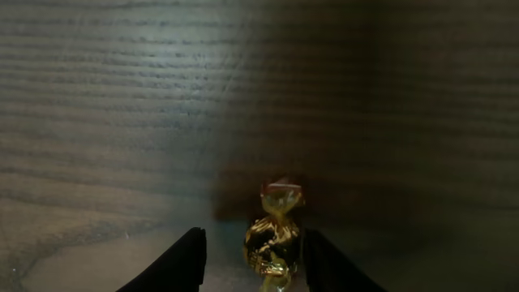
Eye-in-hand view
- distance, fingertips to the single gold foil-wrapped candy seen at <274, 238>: 1.3 centimeters
